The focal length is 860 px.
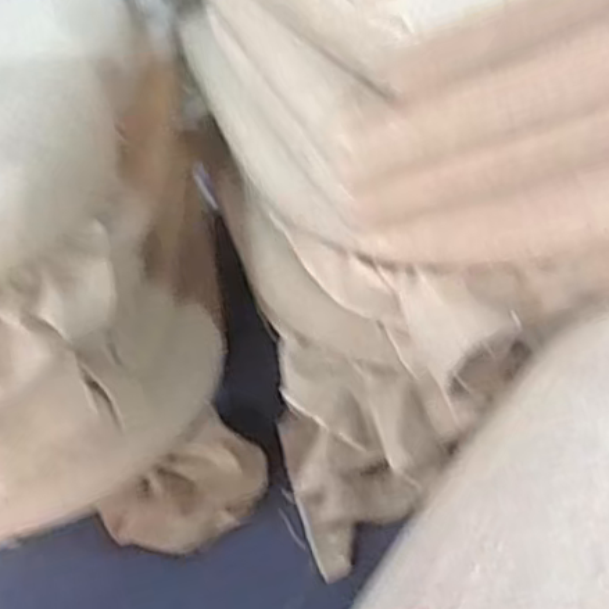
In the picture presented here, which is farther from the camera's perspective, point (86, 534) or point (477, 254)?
point (86, 534)

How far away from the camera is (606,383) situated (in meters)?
0.406

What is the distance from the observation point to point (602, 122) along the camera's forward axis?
0.564 m

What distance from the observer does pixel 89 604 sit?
0.797 metres

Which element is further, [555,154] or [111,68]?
[111,68]

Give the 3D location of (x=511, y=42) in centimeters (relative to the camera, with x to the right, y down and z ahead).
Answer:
(10.6, -13.5, 42.8)

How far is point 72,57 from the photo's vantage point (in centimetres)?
74.4

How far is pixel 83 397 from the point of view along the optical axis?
693 mm

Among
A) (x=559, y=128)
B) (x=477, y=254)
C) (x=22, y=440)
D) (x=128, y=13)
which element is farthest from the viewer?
(x=128, y=13)

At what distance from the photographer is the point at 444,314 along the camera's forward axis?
622mm

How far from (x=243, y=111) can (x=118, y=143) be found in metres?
0.142

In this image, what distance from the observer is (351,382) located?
2.618 feet

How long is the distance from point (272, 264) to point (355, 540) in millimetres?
272

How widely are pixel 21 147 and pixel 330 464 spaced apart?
1.304 feet

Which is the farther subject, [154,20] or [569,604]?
[154,20]

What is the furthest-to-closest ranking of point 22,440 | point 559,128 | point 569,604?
point 22,440 > point 559,128 > point 569,604

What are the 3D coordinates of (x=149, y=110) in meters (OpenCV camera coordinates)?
(-0.144, -0.182, 0.797)

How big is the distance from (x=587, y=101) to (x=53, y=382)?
43.9 centimetres

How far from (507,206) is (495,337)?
93 mm

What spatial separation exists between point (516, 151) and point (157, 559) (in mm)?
505

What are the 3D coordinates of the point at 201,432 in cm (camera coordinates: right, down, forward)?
(-10.4, 12.9, 89.2)

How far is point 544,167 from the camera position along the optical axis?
1.872 ft

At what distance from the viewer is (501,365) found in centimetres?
62.7
